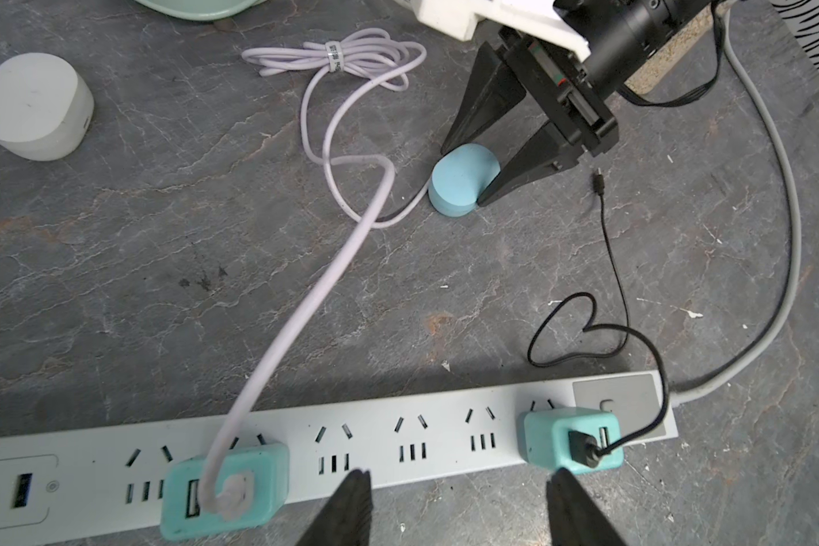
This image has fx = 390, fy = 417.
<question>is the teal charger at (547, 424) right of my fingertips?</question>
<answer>Yes</answer>
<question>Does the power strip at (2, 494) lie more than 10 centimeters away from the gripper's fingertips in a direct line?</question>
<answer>Yes</answer>
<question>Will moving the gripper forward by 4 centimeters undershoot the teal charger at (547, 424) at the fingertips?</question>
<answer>Yes</answer>
